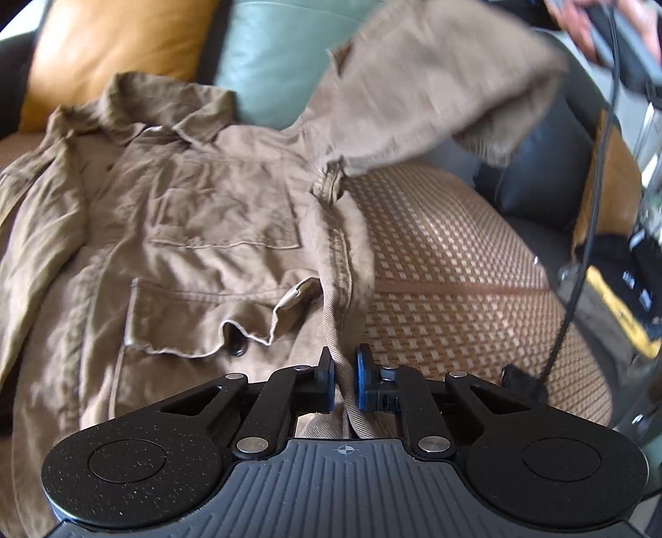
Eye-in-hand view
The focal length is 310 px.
Prompt: Estimate the true distance between the spot at (123,309) and the spot at (190,63). Tell me briefly.
Response: Roughly 0.466 meters in a straight line.

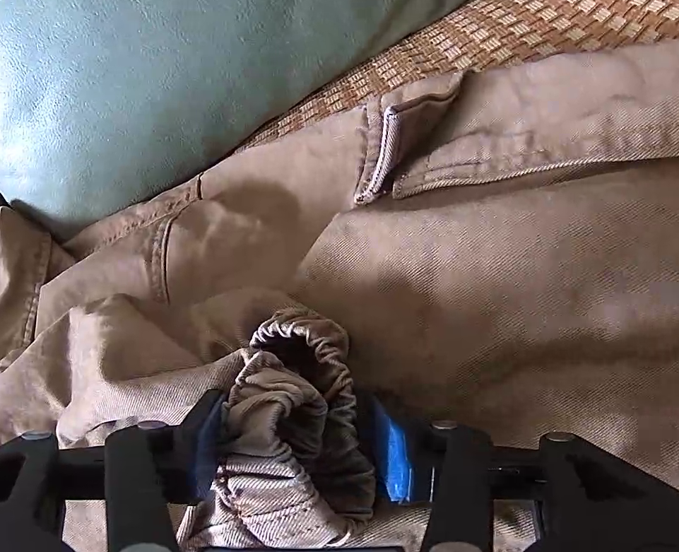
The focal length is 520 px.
Prompt: Estimate the true distance between the spot at (648,215) and the spot at (564,289). Tell me briefly.
Response: Roughly 0.030 meters in a straight line.

